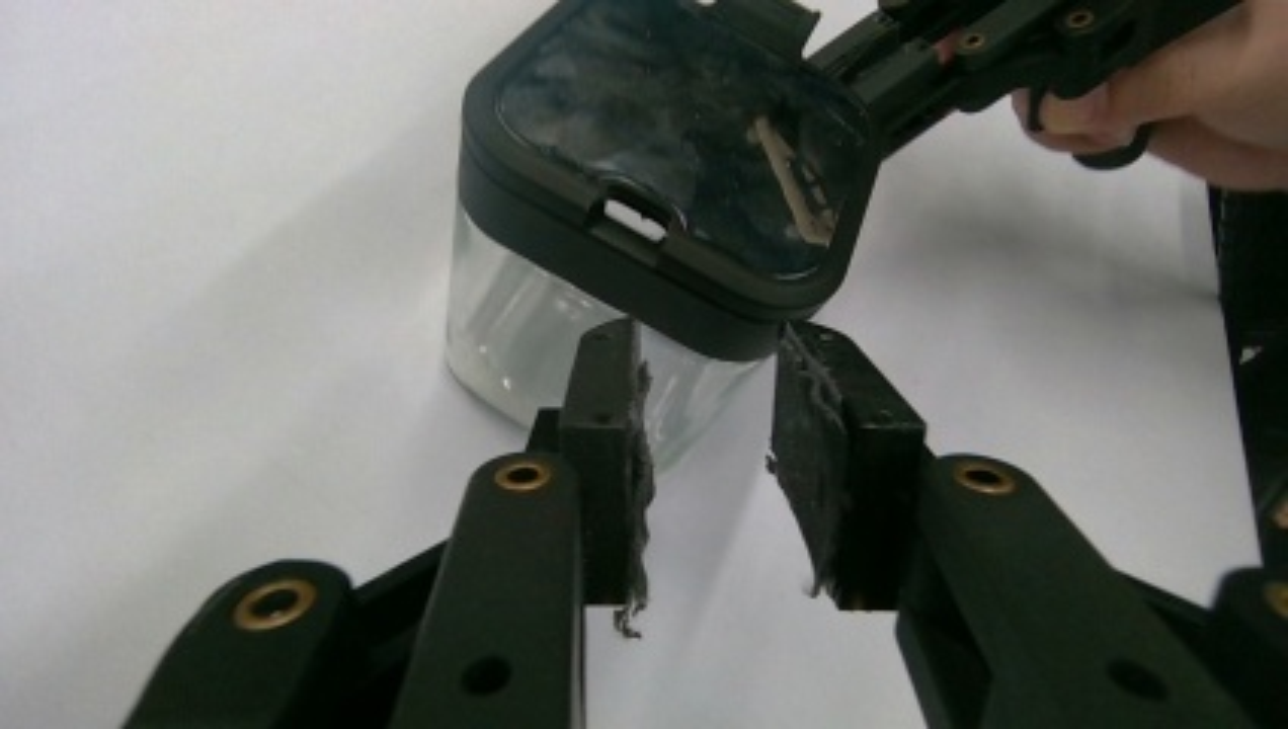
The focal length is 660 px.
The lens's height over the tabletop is 16.1 cm.
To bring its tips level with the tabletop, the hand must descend 7.2 cm.
